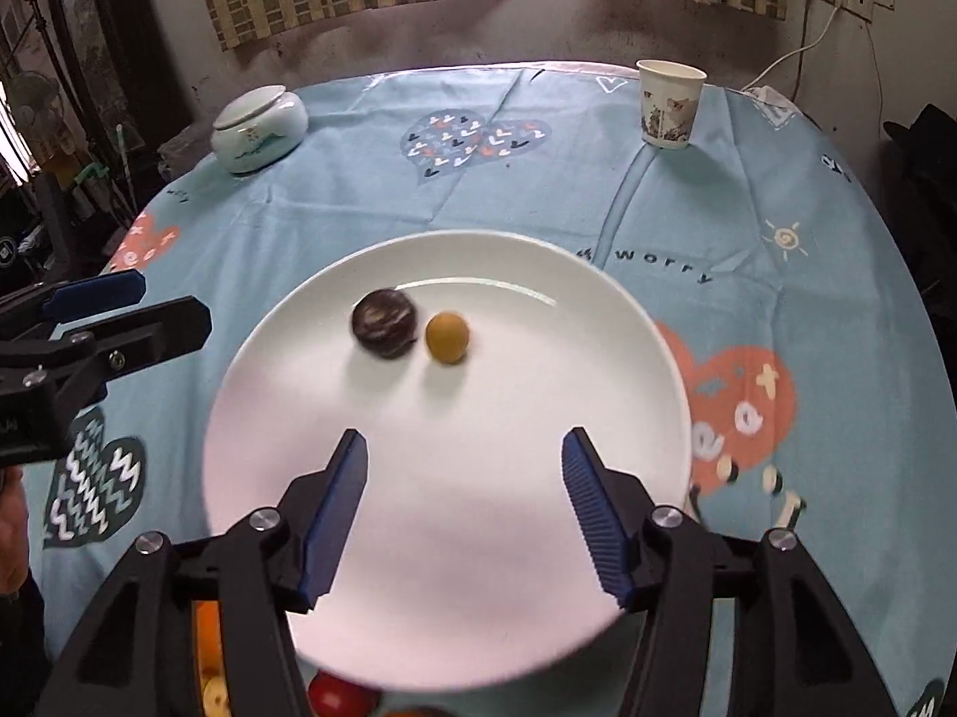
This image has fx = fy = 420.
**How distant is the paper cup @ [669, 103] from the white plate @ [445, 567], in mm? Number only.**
414

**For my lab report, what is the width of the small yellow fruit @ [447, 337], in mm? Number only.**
25

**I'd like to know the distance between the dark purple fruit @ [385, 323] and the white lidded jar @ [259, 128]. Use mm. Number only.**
372

